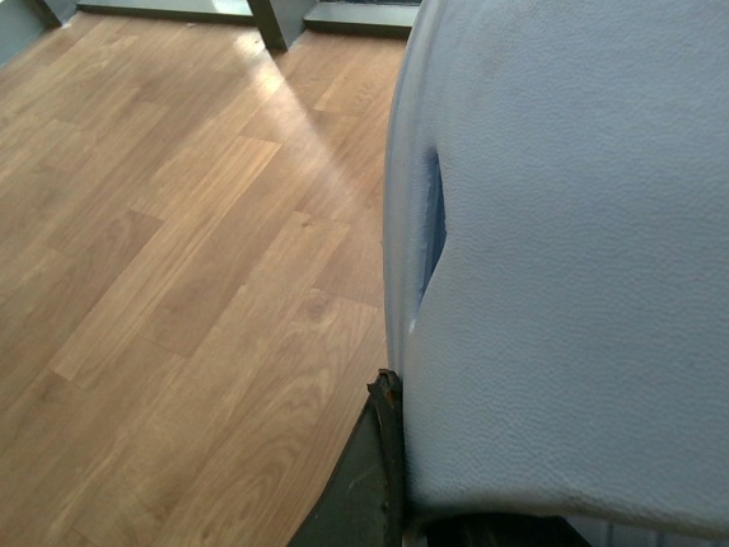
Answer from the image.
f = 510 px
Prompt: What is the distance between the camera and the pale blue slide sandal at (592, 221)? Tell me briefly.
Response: Maybe 63 millimeters.

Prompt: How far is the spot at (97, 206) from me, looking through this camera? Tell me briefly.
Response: It's about 1072 millimeters away.

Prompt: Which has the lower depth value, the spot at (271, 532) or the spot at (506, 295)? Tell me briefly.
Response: The spot at (506, 295), I think.

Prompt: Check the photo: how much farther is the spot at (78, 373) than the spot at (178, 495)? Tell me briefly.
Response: That's about 164 millimeters.

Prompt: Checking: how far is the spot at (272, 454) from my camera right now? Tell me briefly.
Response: Maybe 662 millimeters.

